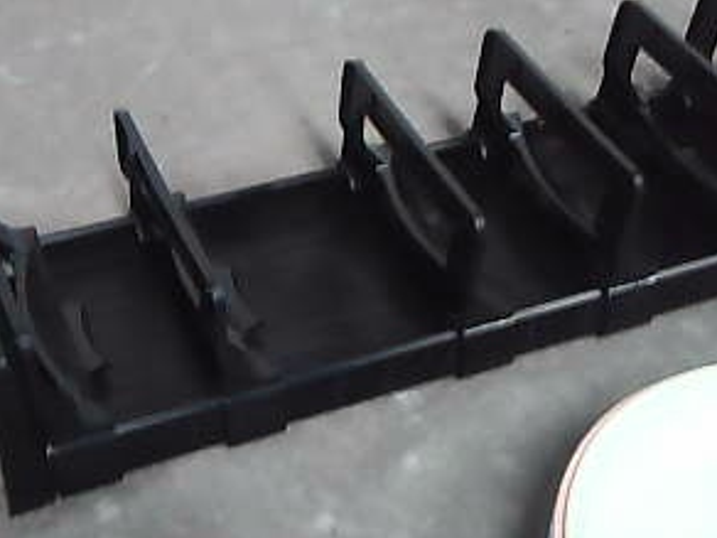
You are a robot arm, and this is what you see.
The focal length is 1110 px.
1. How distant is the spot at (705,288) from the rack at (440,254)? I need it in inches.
4.8 in
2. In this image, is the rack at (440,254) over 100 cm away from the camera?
no
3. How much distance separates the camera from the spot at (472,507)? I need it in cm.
40.0 cm
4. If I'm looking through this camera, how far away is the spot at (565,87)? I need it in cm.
58.5 cm
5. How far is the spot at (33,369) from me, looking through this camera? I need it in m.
0.339 m
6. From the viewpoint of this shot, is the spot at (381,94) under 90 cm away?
yes
